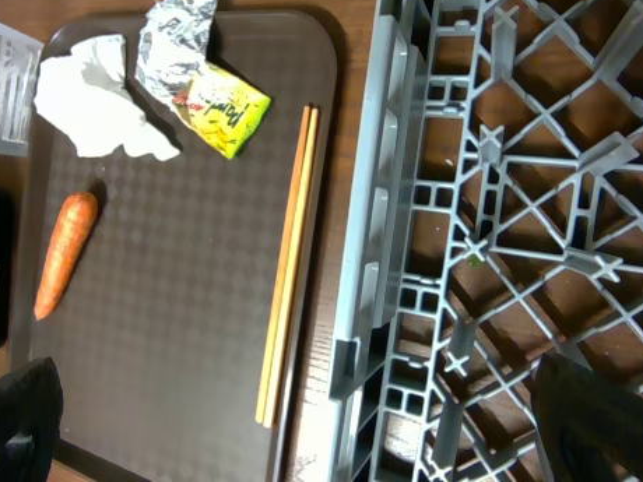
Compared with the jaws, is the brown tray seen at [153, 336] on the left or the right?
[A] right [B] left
[B] left
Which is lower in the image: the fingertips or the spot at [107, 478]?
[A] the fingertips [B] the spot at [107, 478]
[B] the spot at [107, 478]
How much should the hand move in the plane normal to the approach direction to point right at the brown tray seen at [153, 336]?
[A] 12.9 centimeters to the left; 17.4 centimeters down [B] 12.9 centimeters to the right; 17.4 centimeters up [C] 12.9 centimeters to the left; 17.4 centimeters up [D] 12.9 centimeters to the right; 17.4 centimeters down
[A] 12.9 centimeters to the left; 17.4 centimeters down
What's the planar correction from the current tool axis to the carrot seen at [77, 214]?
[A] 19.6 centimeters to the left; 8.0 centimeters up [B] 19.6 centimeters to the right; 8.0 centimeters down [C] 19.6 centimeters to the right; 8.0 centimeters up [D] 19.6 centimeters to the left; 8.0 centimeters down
[D] 19.6 centimeters to the left; 8.0 centimeters down
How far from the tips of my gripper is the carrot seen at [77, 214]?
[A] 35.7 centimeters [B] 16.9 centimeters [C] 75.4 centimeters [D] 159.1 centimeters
[A] 35.7 centimeters
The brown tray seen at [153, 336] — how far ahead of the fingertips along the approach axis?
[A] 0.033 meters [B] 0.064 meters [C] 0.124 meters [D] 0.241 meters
[D] 0.241 meters
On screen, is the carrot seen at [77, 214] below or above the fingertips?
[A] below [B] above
[B] above
